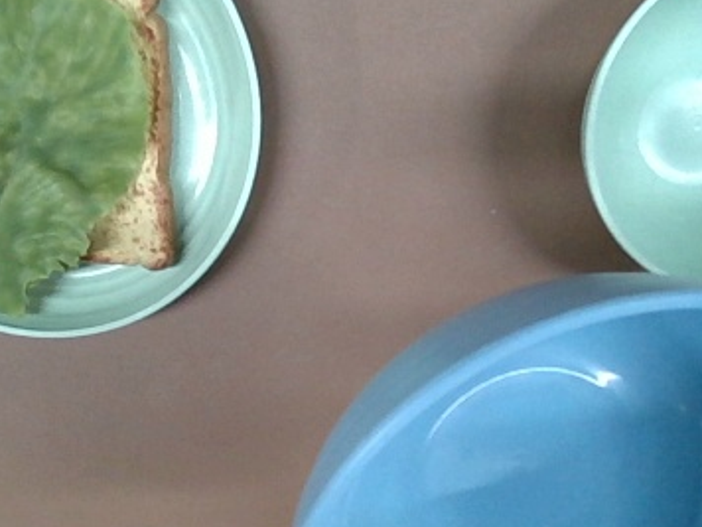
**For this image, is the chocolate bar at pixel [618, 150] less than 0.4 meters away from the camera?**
not found

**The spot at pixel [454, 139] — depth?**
0.359 meters

